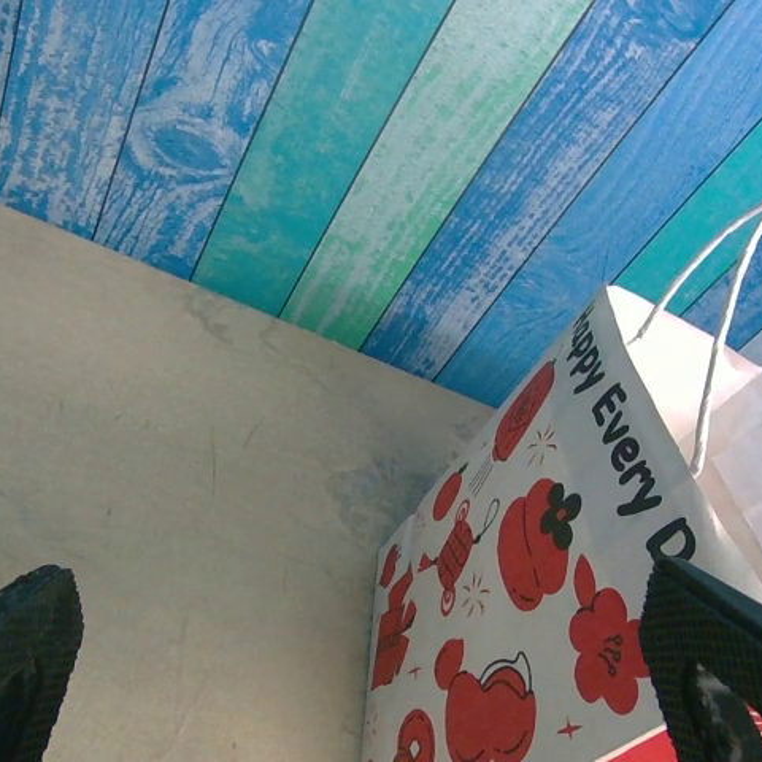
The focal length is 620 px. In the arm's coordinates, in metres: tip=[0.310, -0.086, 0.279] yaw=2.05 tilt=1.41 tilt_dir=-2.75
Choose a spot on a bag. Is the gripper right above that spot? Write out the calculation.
Bag: pixel (507, 659)
Going straight down, the gripper lands: below the picture
Gap right in the picture: about 0.135 m
Gap up in the picture: about 0.080 m
Picture right, in the arm's axes = (cos(yaw), sin(yaw)) = (cos(2.05), sin(2.05)) = (-0.461, 0.887)
Picture up, in the arm's axes = (-sin(yaw), cos(yaw)) = (-0.887, -0.461)
Move = gap right * picture right + gap up * picture up = 0.135 * (-0.461, 0.887) + 0.080 * (-0.887, -0.461) = (-0.133, 0.083) m
New position = tip + move = (0.310, -0.086) + (-0.133, 0.083) = (0.177, -0.003) m
Distance to move = sqrt((-0.133)^2 + 0.083^2) = 0.157 m
Lined up (within 0.02 m)? 0.157 >= 0.02, so no
